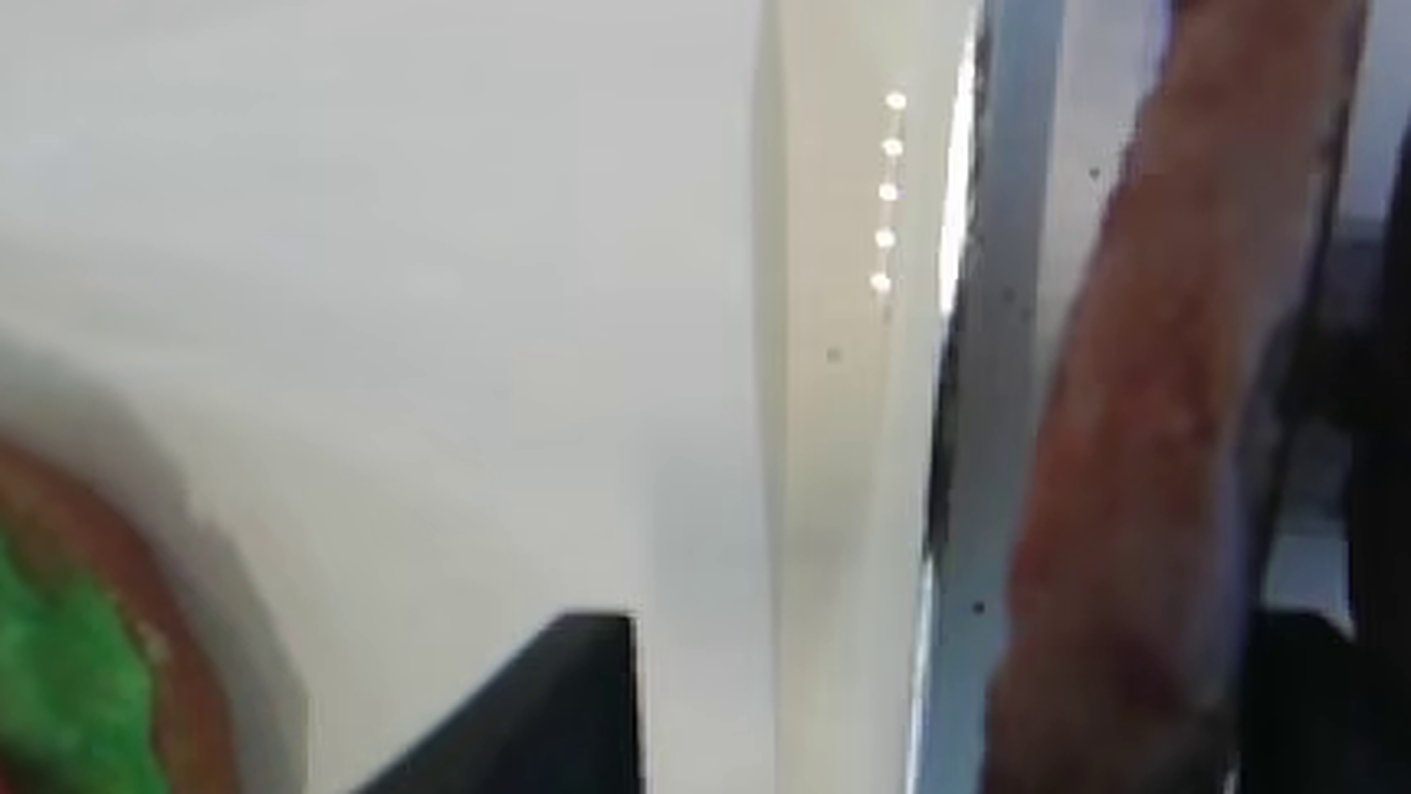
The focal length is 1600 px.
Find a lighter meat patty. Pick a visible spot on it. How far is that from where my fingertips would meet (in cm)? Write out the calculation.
Where the fingertips would meet: at (935, 714), depth ~ 12.2 cm
Lighter meat patty: at (1146, 638), depth ~ 10.1 cm
Forward = object depth - fingertip depth = 10.1 - 12.2 = -2.1 cm
Right of the fingertips ~ 1.3 cm
Down from the fingertips ~ -0.9 cm
Total distance = sqrt(forward**2 + right**2 + down**2) = sqrt((-2.1)**2 + 1.3**2 + (-0.9)**2) = 2.6 cm
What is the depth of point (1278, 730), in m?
0.108
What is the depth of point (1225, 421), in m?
0.100
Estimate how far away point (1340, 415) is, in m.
0.191
